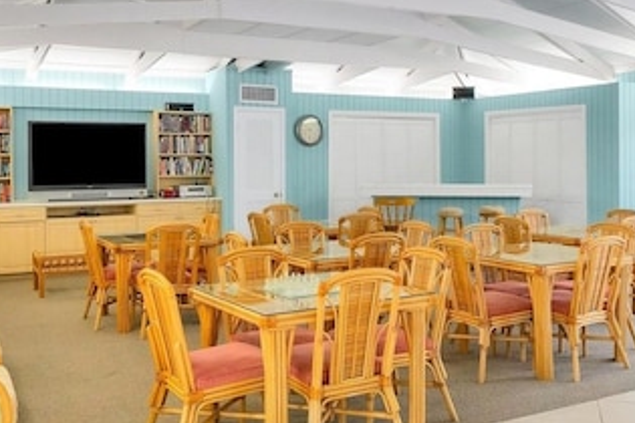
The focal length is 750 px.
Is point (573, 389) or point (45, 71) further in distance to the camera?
point (45, 71)

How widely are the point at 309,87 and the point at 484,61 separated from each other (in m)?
2.72

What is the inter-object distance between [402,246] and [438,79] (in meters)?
7.00

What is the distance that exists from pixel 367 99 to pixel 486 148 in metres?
1.99

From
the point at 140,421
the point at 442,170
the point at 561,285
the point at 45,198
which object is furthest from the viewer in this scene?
the point at 442,170

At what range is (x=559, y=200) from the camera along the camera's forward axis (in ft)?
33.7

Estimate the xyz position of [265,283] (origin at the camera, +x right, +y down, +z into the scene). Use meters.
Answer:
(-0.28, 0.38, 4.18)

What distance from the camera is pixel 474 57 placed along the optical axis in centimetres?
1104

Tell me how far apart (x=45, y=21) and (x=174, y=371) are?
4211mm

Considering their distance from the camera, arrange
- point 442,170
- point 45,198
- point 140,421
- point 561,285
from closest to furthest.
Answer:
point 140,421 < point 561,285 < point 45,198 < point 442,170

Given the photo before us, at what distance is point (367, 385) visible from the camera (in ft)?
11.6

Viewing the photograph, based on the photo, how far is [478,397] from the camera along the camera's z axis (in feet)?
14.7

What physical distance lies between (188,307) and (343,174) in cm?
462

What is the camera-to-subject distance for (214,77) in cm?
1065

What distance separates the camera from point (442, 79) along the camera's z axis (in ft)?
40.1

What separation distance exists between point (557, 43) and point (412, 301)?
694cm

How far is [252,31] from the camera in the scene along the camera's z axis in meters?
9.47

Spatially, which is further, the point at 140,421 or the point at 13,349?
the point at 13,349

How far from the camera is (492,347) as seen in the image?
5.72 m

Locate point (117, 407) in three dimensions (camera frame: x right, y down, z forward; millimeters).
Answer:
(-1116, 1092, 4371)

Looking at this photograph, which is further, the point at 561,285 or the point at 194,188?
the point at 194,188

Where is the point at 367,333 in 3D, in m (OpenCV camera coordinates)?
(0.23, 0.55, 3.49)

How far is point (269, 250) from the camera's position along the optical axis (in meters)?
4.65
